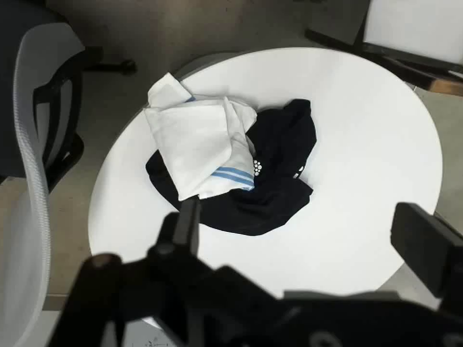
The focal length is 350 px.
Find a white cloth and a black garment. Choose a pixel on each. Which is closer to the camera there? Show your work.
White cloth: at (193, 142), depth ≈ 69.6 cm
Black garment: at (251, 211), depth ≈ 79.8 cm
Comparison: 69.6 < 79.8
Closer: white cloth
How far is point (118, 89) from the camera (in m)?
1.511
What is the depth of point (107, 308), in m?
0.090
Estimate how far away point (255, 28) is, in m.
1.472
